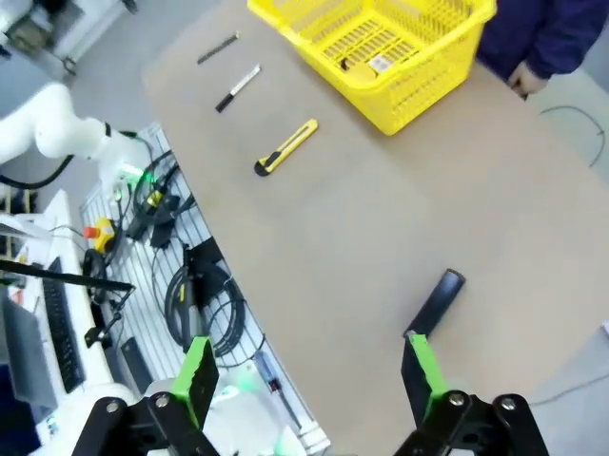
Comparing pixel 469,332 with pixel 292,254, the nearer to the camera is pixel 469,332.
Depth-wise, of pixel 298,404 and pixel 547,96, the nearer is pixel 298,404.
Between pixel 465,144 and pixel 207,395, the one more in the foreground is pixel 207,395.
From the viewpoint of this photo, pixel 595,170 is 1.143 meters away.
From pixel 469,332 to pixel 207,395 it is 0.430 meters.
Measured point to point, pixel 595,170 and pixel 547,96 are 0.429 meters apart.
